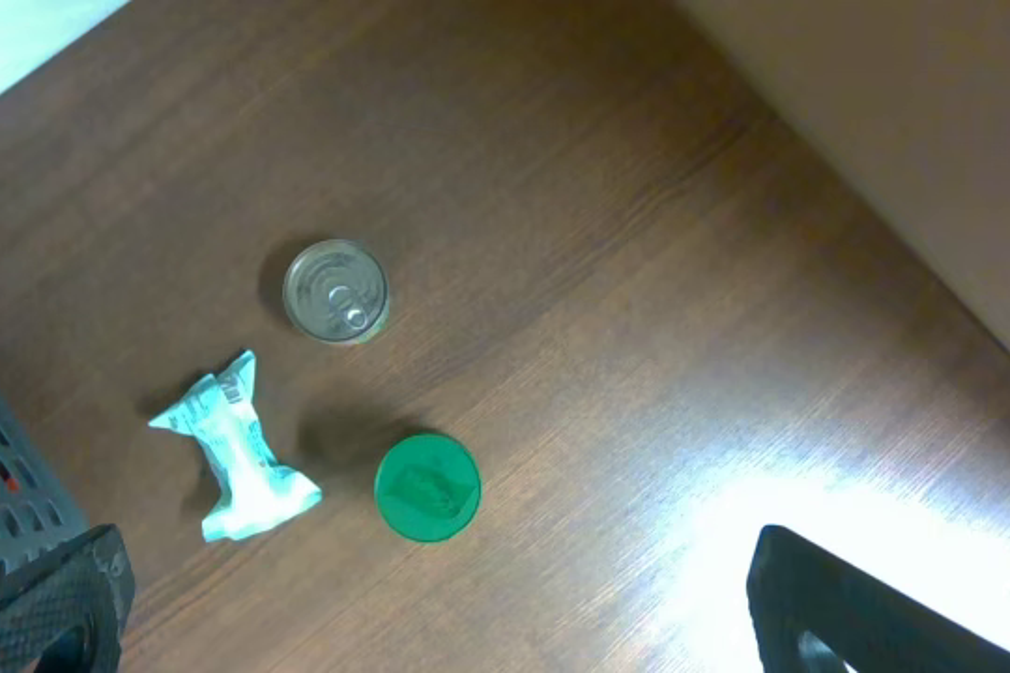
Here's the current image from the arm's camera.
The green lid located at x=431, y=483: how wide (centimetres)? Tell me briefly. The green lid located at x=431, y=483 is roughly 6.4 centimetres across.
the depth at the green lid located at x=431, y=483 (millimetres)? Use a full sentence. From where the picture was taken, the green lid located at x=431, y=483 is about 370 millimetres away.
